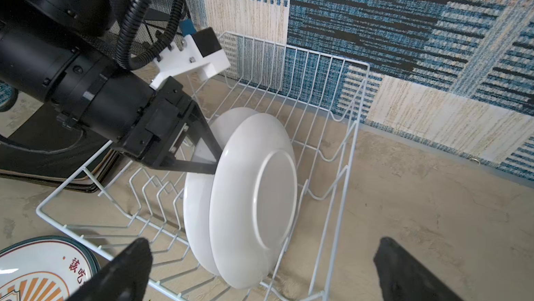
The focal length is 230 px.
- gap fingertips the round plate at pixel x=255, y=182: 16.1 centimetres.
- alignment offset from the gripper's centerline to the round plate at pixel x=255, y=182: Left 0.8 centimetres, down 8.2 centimetres.
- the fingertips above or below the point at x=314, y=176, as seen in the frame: Below.
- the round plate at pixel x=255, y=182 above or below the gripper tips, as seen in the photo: Above.
